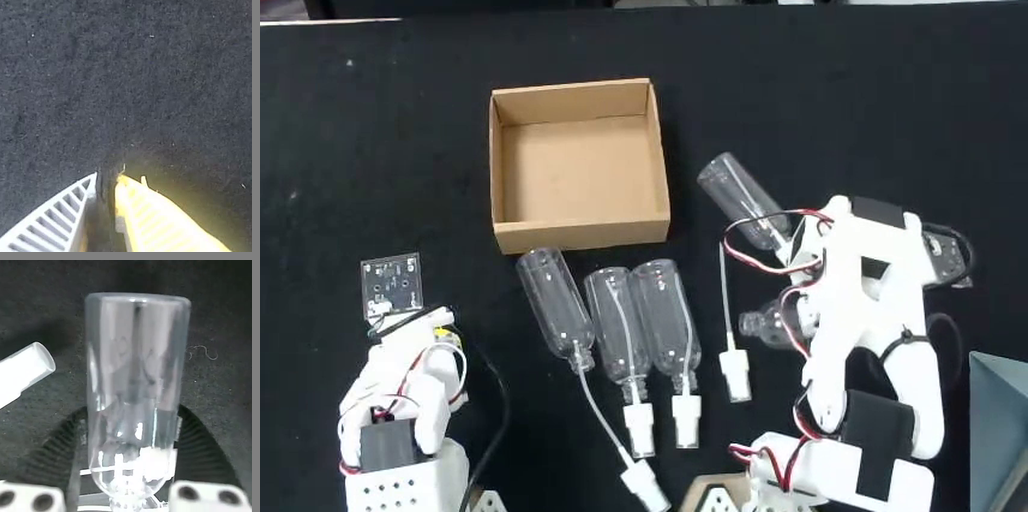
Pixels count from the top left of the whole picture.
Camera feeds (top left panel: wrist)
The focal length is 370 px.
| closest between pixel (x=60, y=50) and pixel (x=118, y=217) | pixel (x=118, y=217) |
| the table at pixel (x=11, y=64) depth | 0.161 metres |
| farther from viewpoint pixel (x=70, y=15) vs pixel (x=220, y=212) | pixel (x=70, y=15) |
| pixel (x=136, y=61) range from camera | 0.159 metres |
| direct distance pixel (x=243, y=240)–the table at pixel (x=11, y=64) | 0.120 metres |
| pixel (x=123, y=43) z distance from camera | 0.162 metres |
